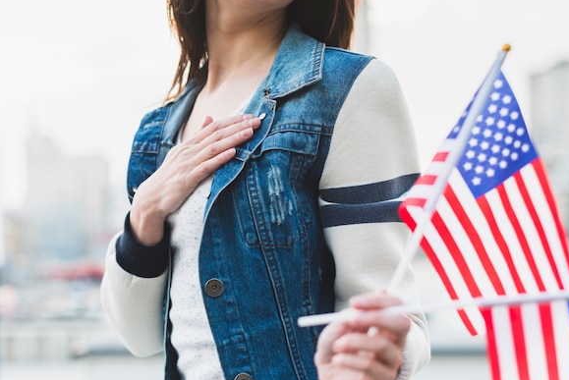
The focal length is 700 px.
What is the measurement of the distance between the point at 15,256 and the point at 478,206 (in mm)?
7145

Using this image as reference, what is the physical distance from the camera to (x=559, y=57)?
6.37 meters

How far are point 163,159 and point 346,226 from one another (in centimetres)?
33

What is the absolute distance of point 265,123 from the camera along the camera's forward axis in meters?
0.88

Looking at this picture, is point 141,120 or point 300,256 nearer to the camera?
point 300,256

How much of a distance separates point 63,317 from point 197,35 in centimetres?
516

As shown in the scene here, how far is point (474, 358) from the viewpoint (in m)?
3.30

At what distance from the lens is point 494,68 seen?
76 centimetres

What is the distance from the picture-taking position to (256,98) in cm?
92

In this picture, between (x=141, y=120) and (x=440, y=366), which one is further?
(x=440, y=366)

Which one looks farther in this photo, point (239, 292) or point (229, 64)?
point (229, 64)

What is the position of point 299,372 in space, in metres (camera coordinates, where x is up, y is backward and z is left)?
(-0.21, -0.83, -0.02)

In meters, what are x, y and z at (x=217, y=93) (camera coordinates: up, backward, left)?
(0.14, -1.04, 0.10)

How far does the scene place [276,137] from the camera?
2.79 feet

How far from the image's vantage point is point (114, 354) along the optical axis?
11.8 ft

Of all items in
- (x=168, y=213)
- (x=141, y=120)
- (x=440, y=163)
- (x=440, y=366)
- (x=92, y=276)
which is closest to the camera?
(x=440, y=163)

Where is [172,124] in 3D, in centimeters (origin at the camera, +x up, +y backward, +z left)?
(10, -105, 17)

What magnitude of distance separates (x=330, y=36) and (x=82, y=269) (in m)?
7.16

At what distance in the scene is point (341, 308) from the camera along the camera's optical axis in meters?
0.85

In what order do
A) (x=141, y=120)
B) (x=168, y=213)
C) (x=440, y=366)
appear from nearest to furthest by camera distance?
(x=168, y=213) → (x=141, y=120) → (x=440, y=366)

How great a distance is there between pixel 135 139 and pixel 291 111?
30 centimetres

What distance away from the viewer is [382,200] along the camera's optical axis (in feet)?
2.71

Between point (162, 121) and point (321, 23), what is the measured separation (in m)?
0.28
